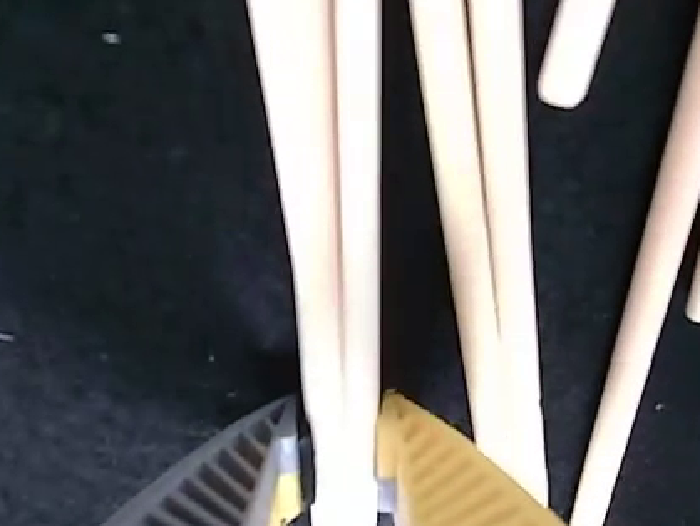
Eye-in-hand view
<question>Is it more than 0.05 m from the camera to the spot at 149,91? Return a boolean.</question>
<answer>true</answer>
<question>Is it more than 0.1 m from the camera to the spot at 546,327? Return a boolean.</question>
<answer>true</answer>
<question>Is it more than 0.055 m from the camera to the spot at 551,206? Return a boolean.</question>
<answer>true</answer>
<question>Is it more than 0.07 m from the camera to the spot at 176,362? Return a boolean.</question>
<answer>true</answer>
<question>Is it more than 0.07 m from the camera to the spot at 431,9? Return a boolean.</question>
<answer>true</answer>
